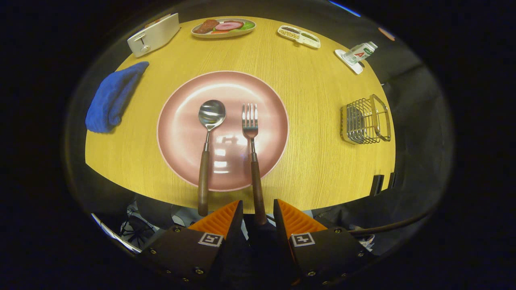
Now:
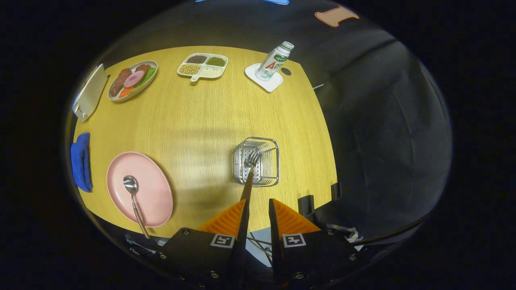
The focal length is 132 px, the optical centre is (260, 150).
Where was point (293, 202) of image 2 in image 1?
[371, 177]
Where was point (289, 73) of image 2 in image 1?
[363, 66]
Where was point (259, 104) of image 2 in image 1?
[351, 80]
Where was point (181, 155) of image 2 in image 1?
[295, 96]
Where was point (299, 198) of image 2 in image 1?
[375, 175]
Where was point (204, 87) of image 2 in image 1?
[307, 51]
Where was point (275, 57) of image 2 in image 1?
[364, 49]
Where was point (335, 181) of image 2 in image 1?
[393, 170]
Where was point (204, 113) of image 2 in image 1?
[313, 70]
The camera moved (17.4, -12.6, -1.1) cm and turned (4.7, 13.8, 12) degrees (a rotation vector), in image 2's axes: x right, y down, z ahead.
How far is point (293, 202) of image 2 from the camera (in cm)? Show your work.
Same point in image 1: (371, 177)
Lens distortion: too large to triangulate
Depth ≈ 37.2 cm
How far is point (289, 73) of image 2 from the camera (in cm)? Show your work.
Same point in image 1: (363, 66)
Lens distortion: too large to triangulate
Depth ≈ 53.0 cm
